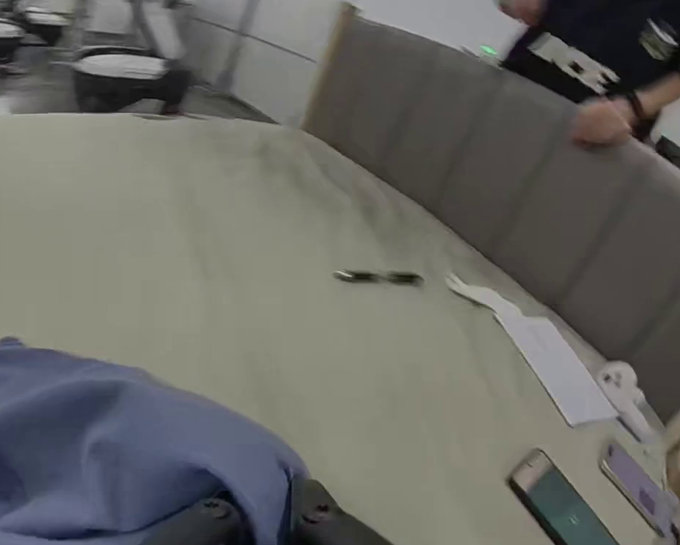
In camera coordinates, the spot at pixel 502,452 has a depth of 38.7 cm.
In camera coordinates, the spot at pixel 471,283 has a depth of 68.5 cm.
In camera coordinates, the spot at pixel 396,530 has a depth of 26.7 cm.
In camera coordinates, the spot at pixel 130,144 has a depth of 65.2 cm.
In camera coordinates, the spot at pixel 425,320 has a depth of 53.4 cm.
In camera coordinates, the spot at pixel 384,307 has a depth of 52.2 cm.
